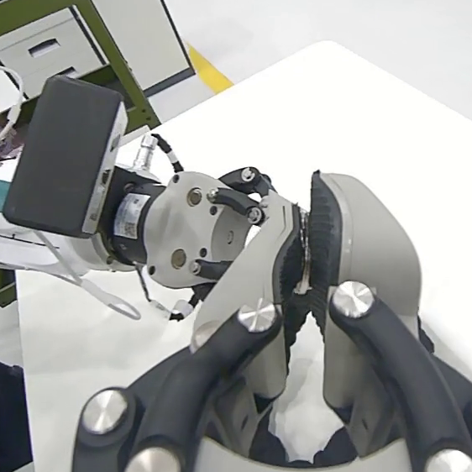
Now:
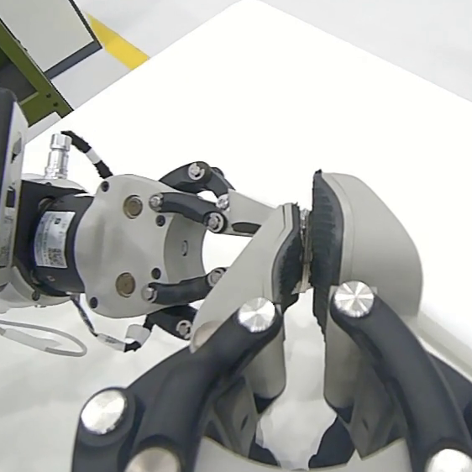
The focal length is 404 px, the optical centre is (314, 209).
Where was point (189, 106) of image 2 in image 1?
[260, 128]
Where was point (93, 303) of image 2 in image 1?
[152, 271]
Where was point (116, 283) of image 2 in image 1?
[171, 256]
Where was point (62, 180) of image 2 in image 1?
[145, 171]
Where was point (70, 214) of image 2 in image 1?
[146, 197]
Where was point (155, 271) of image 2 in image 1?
[203, 250]
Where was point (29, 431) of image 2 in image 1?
[78, 389]
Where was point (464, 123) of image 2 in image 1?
out of view
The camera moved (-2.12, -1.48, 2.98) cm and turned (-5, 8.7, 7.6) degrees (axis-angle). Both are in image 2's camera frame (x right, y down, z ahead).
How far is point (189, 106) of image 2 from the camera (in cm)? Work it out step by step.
In image 1: (260, 128)
Lens distortion: small
With the camera's turn undone = (260, 128) rotated by (5, -8.7, -7.6) degrees = (181, 100)
Shift in x = 181 - 189 = -8 px, too small to triangulate
Estimated depth ≈ 53.8 cm
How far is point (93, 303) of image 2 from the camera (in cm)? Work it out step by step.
In image 1: (152, 271)
Lens distortion: small
With the camera's turn undone = (152, 271) rotated by (5, -8.7, -7.6) degrees = (87, 265)
Shift in y = 265 - 303 = -38 px
Pixels from centre = 265 - 209 = 56 px
Depth = (focal length * move down - pixels from centre * move ahead) / shift = (404 * (-1.48) - 56 * 2.98) / (-38) = (-597.92 - 166.88) / (-38) = -764.8 / (-38) = 20.1 cm
